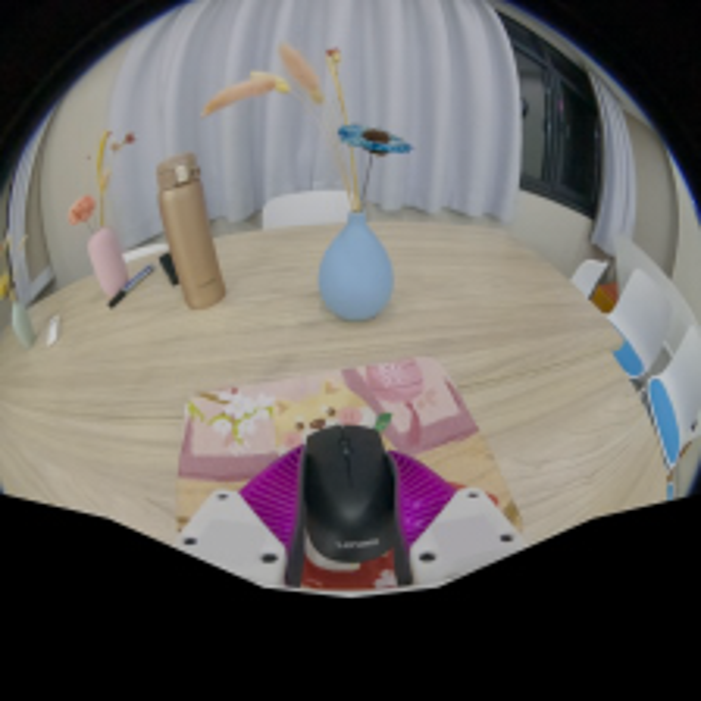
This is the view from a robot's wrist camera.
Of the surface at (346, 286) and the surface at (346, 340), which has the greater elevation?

surface at (346, 286)

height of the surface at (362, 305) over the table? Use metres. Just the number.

0.039

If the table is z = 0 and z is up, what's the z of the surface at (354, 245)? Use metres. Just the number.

0.099

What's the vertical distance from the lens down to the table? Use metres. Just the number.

0.205

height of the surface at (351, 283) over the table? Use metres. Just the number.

0.064

